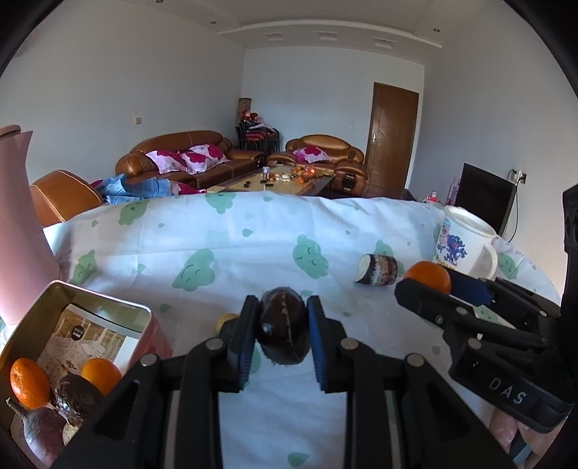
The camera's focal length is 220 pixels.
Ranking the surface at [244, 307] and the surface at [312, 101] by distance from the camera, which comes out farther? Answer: the surface at [312, 101]
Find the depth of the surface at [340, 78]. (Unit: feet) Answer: ~10.1 feet
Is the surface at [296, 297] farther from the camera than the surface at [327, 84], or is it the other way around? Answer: the surface at [327, 84]
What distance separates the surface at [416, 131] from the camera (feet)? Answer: ~10.3 feet
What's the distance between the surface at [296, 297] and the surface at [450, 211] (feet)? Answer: ~0.9 feet
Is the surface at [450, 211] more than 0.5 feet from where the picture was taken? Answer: yes
